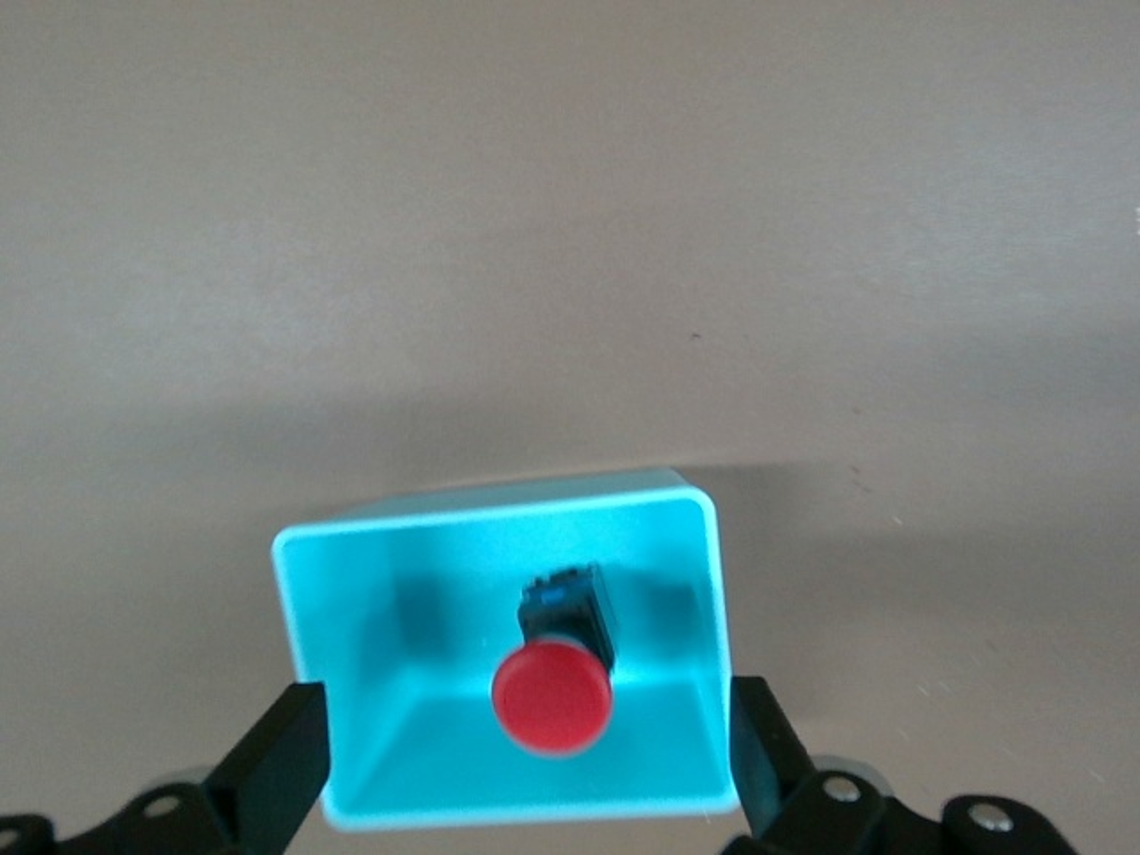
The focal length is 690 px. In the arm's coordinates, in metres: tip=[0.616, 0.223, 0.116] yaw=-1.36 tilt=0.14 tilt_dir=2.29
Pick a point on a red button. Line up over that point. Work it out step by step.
Red button: pixel (553, 695)
Going straight down, the gripper lands at: (586, 539)
Offset right in the image ≈ -0.003 m
Offset up in the image ≈ -0.027 m
Image right, in the arm's axes = (cos(yaw), sin(yaw)) = (cos(-1.36), sin(-1.36)) = (0.209, -0.978)
Image up, in the arm's axes = (-sin(yaw), cos(yaw)) = (0.978, 0.209)
Move = offset right * image right + offset up * image up = -0.003 * (0.209, -0.978) + (-0.027) * (0.978, 0.209) = (-0.027, -0.003) m
Goal = tip + move = (0.616, 0.223) + (-0.027, -0.003) = (0.589, 0.220) m
Length of the move = sqrt((-0.027)^2 + (-0.003)^2) = 0.027 m
Lined up before moving (within 0.02 m)? 0.027 >= 0.02, so no
